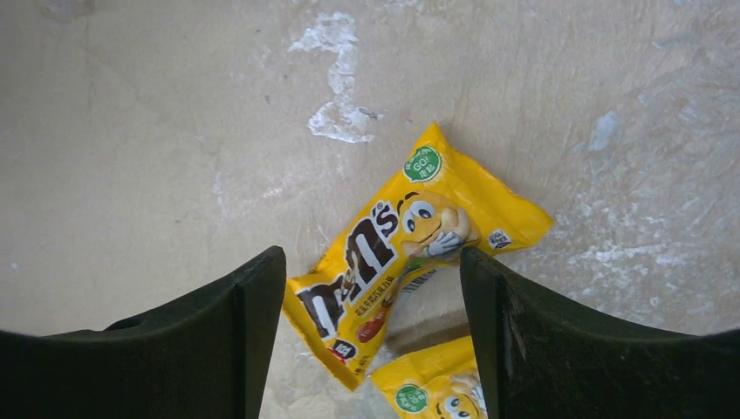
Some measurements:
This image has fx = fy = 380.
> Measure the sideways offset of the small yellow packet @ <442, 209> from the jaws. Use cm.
My estimate is 2.7cm to the right.
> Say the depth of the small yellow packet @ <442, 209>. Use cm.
I'd estimate 14.7cm.
